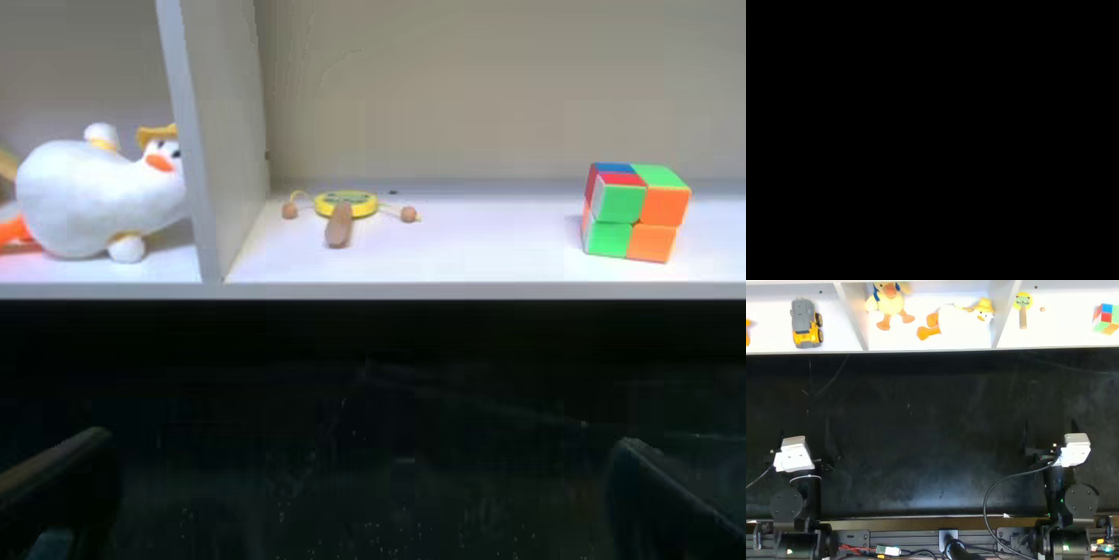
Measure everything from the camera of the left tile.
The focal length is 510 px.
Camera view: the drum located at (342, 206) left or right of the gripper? left
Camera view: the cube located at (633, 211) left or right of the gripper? right
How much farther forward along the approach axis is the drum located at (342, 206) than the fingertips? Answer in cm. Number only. 30.3
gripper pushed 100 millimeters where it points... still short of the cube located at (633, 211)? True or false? True
